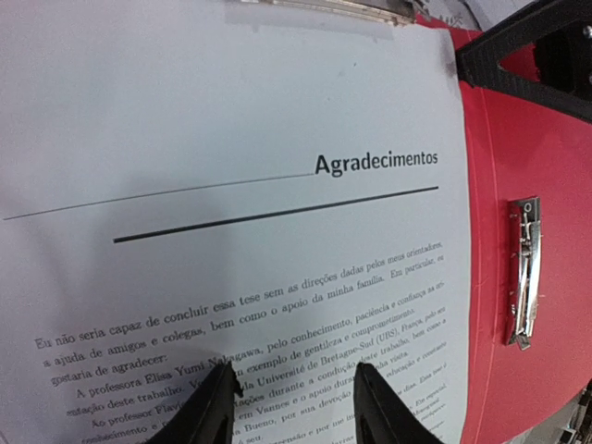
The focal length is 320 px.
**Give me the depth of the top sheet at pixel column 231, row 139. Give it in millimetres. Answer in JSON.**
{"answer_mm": 91}

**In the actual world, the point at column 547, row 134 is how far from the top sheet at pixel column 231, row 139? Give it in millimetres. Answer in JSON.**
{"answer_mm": 212}

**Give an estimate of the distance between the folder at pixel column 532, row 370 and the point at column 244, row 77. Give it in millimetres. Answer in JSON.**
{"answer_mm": 272}

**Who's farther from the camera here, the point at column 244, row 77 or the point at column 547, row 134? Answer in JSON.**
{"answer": "point at column 547, row 134"}

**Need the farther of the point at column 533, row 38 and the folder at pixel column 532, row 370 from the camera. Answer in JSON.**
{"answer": "folder at pixel column 532, row 370"}

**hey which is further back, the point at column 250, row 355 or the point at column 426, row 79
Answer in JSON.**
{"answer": "point at column 426, row 79"}

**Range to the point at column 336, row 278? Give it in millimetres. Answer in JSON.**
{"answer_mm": 106}

